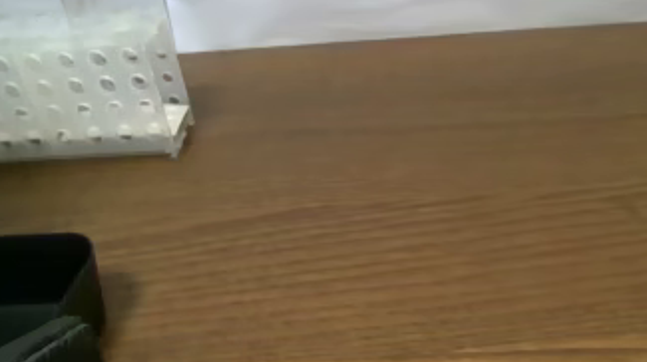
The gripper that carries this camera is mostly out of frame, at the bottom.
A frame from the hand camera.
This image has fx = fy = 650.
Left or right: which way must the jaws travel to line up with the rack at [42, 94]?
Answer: left
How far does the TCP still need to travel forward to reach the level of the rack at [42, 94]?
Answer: ~33.8 centimetres
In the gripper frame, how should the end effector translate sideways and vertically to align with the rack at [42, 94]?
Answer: 26.4 centimetres to the left, 9.9 centimetres down
